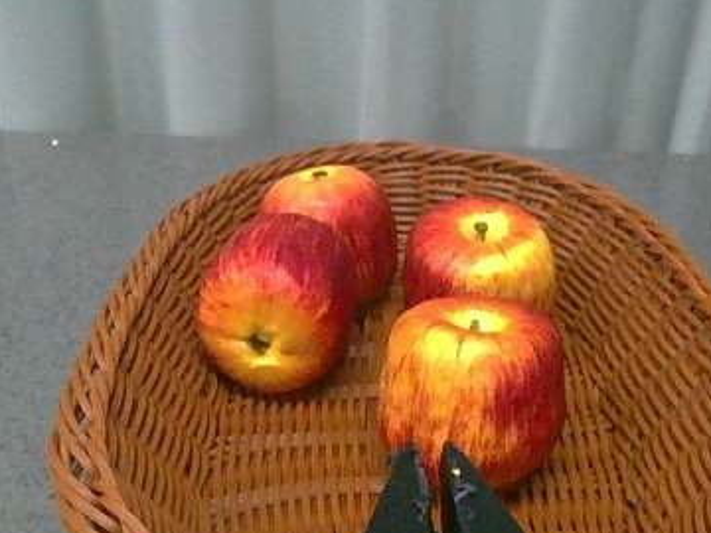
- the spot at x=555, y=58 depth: 63.3 centimeters
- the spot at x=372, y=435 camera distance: 32.1 centimeters
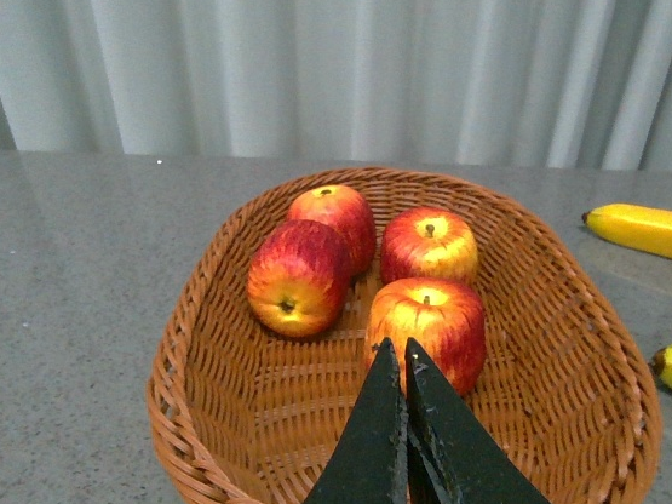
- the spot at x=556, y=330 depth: 28.2 centimeters
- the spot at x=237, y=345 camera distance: 29.5 centimeters
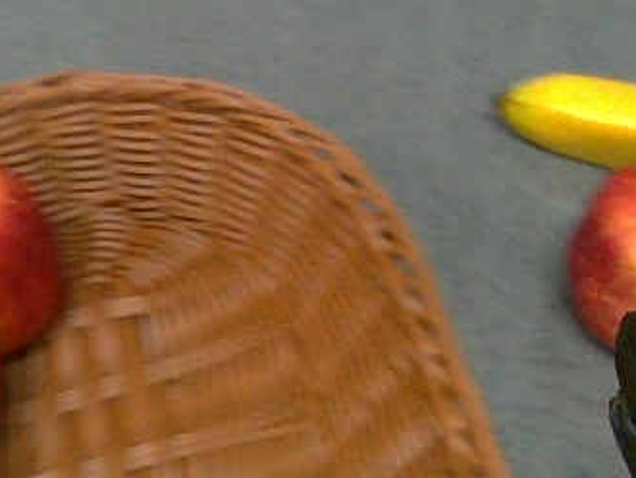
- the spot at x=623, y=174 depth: 30.2 centimeters
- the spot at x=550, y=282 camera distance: 34.2 centimeters
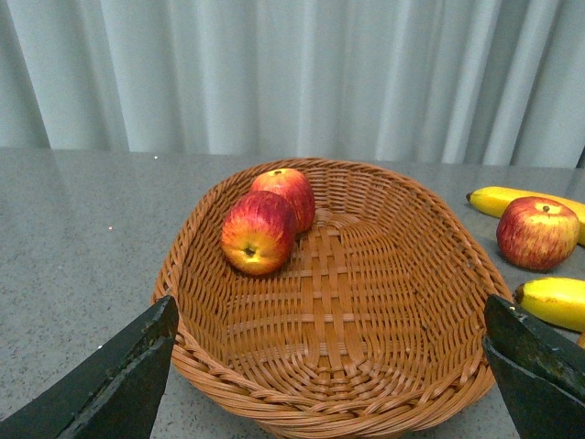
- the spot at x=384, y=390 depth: 23.3 centimeters
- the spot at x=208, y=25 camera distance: 56.8 centimeters
